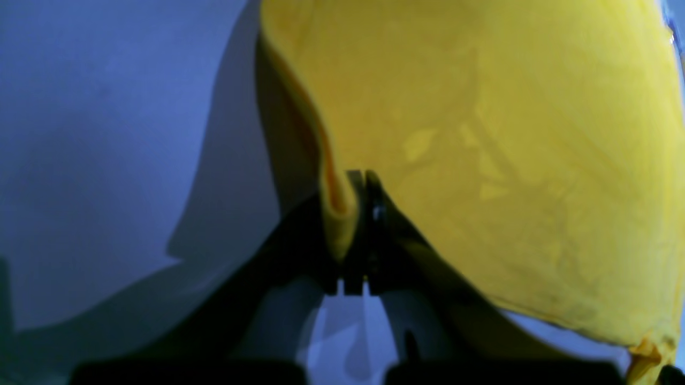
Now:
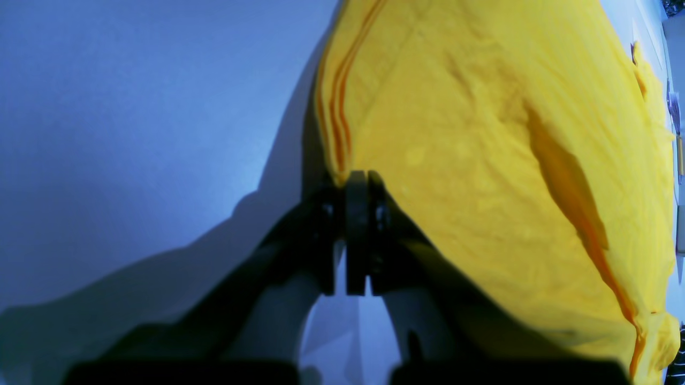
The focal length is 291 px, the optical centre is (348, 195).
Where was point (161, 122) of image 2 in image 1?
out of view
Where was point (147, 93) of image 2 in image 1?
out of view
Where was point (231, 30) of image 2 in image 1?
out of view
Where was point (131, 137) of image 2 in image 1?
out of view
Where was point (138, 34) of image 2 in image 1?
out of view
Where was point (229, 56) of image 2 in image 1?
out of view
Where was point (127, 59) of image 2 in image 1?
out of view
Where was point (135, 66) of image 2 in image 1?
out of view
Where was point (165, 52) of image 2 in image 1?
out of view
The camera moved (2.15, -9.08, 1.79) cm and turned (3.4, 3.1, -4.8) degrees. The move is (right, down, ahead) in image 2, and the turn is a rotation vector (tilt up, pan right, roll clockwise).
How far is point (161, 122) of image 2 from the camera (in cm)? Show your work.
Same point in image 1: out of view, so can't triangulate
Depth by eye ≈ 9.6 cm
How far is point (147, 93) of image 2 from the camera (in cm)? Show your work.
Same point in image 1: out of view, so can't triangulate
Depth by eye ≈ 9.4 cm
